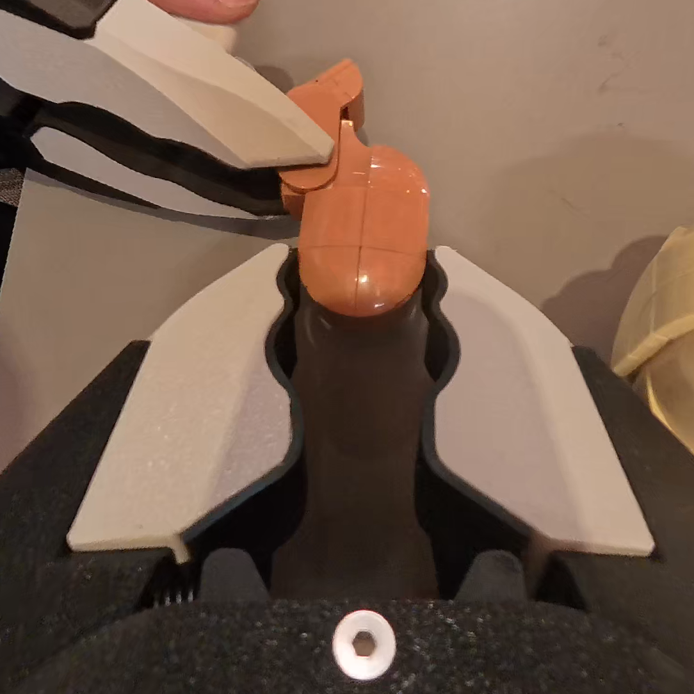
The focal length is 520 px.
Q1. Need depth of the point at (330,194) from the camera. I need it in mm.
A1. 126

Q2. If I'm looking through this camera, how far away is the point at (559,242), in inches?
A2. 6.2

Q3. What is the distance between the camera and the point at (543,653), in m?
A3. 0.053

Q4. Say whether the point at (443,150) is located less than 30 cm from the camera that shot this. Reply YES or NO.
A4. YES

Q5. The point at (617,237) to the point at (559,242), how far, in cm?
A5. 1.7

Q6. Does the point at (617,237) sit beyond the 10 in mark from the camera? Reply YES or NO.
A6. NO

